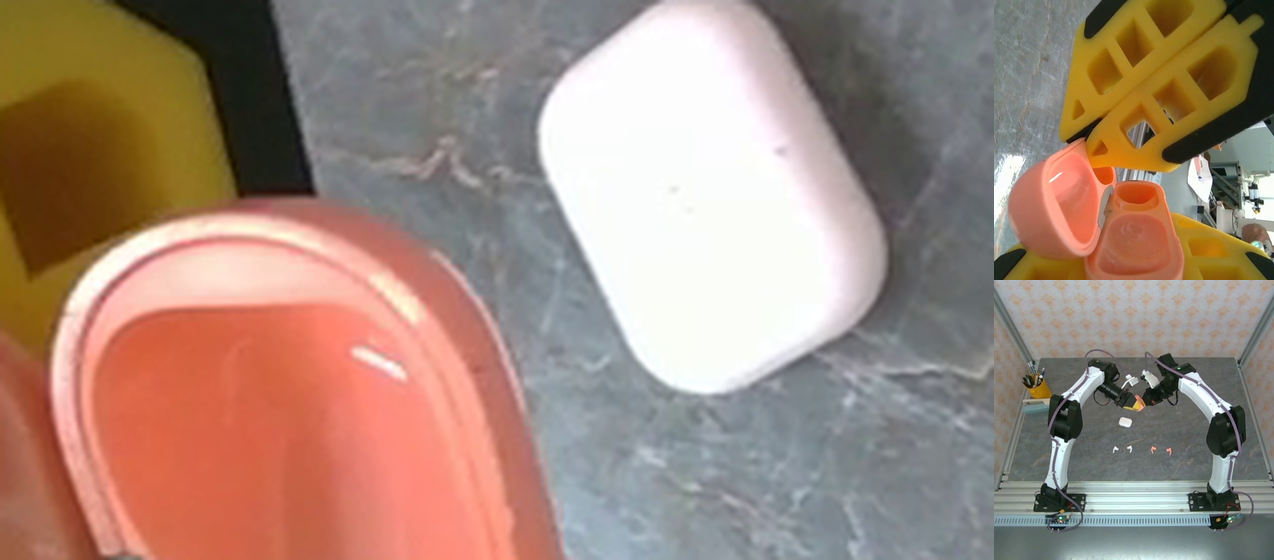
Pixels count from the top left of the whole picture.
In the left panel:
which farther the hinged lid near (298, 480) vs the closed white case near (711, 188) = closed white case
